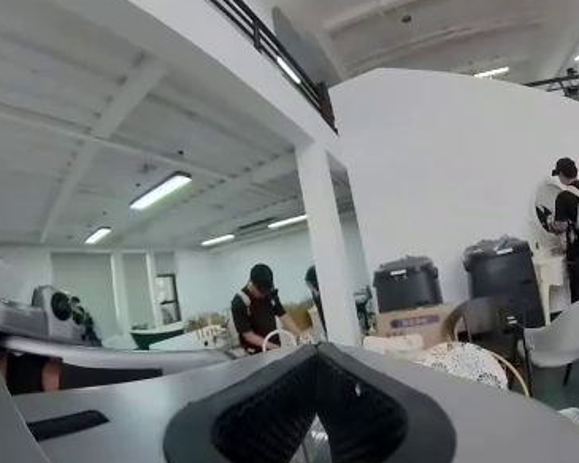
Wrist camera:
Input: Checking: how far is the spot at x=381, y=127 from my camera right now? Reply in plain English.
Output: The distance between the lens and the spot at x=381, y=127 is 2709 millimeters.
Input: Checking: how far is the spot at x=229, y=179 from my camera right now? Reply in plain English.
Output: The distance between the lens and the spot at x=229, y=179 is 3337 millimeters.
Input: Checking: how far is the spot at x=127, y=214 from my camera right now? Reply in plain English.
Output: The distance between the lens and the spot at x=127, y=214 is 3647 millimeters.
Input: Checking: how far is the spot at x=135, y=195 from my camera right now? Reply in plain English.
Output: The distance between the lens and the spot at x=135, y=195 is 3089 millimeters.
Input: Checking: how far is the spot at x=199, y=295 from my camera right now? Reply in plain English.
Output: The distance between the lens and the spot at x=199, y=295 is 5626 millimeters.
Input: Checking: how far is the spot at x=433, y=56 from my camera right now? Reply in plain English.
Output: The distance between the lens and the spot at x=433, y=56 is 4715 millimeters.
